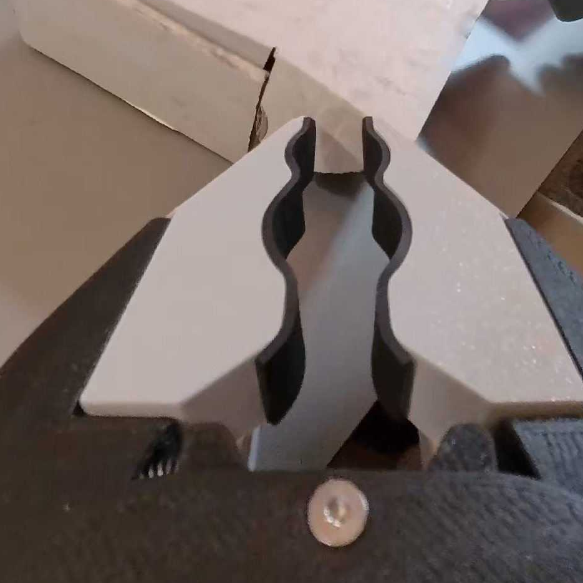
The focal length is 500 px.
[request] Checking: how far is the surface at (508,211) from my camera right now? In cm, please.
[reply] 21.8 cm
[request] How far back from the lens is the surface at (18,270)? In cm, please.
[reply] 17.1 cm
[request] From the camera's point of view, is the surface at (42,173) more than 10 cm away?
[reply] yes
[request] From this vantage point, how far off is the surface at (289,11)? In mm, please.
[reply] 153 mm
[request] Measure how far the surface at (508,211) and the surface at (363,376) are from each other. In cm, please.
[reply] 10.5 cm
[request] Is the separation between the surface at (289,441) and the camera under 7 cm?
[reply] no
